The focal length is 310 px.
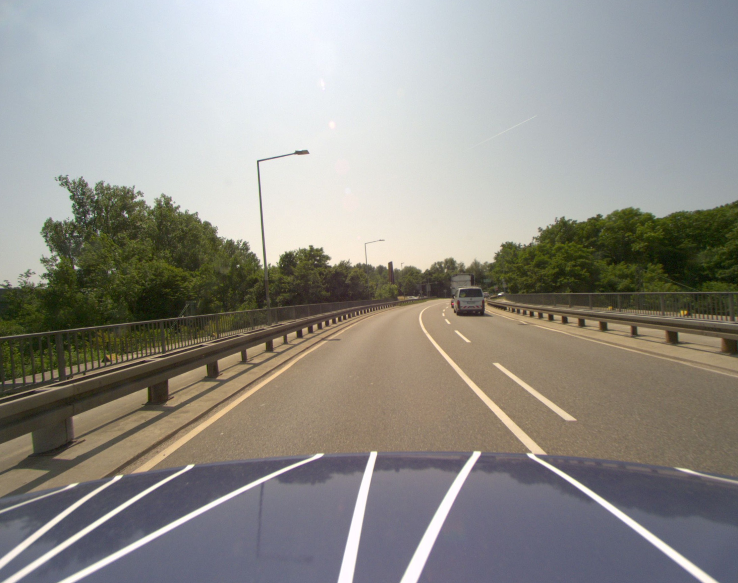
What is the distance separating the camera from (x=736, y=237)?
161ft

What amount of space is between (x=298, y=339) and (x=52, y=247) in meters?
68.6

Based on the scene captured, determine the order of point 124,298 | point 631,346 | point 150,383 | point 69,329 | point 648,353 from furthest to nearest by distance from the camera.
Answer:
point 124,298
point 69,329
point 631,346
point 648,353
point 150,383

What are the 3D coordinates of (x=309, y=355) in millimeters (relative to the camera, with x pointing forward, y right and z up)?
(8594, -1664, -1822)

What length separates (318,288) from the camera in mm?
36808

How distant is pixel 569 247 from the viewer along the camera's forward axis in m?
52.4

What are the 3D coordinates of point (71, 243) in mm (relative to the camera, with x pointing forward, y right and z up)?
(53212, -50797, 8173)

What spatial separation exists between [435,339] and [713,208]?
76395 millimetres

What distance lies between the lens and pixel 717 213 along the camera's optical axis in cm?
5427

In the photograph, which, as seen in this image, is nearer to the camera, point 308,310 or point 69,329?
point 308,310

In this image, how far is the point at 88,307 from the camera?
34.7 meters

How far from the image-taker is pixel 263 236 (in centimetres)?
1545

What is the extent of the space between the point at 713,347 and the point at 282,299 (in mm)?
34944

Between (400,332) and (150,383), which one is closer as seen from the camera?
(150,383)

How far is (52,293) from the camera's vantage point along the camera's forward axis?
30148mm

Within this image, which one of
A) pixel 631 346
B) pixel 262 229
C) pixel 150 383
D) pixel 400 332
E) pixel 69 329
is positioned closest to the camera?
pixel 150 383

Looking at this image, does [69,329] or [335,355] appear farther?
[69,329]

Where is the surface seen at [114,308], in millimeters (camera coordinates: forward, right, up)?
(34653, -28469, -1989)

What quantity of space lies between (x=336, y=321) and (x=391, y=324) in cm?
303

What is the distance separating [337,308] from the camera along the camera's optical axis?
88.1 feet

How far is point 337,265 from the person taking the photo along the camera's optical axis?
139 feet

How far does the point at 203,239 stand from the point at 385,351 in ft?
232

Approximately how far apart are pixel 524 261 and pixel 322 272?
3842 centimetres
